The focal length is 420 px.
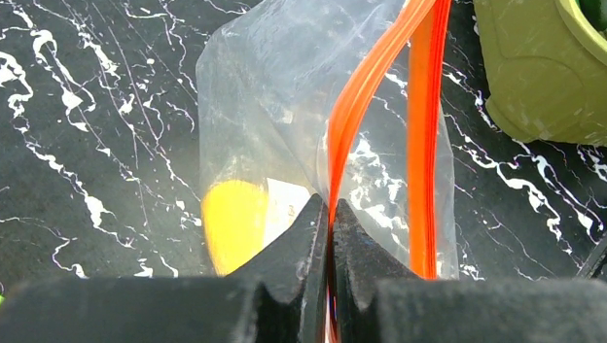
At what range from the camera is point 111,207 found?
36.7 cm

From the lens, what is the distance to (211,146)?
395 mm

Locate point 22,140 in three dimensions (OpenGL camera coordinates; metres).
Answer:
(-0.240, 0.027, -0.376)

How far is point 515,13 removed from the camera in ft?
1.30

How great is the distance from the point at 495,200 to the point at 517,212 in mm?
26

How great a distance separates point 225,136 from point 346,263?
315mm

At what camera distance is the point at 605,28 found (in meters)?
0.49

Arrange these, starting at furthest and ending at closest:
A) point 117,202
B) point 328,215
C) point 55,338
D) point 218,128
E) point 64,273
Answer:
point 218,128
point 117,202
point 64,273
point 328,215
point 55,338

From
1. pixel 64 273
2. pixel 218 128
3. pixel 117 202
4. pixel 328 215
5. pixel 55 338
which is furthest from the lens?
pixel 218 128

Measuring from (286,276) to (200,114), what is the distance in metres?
0.35

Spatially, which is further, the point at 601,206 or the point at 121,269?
the point at 601,206

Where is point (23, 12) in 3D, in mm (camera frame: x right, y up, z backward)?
(-272, 156, -421)

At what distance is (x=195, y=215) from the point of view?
0.38 meters

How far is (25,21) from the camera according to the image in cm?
41.7

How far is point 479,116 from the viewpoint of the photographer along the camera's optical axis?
18.20 inches

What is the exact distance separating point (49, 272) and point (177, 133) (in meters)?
0.15

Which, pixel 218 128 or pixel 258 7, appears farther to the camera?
pixel 258 7

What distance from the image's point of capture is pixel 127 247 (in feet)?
1.17

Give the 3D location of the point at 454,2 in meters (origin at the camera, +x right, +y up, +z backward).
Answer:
(0.197, 0.220, -0.522)

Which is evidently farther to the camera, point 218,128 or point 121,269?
point 218,128

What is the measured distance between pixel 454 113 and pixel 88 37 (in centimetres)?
38.8

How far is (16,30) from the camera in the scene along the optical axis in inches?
16.24

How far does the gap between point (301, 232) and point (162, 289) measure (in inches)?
2.94
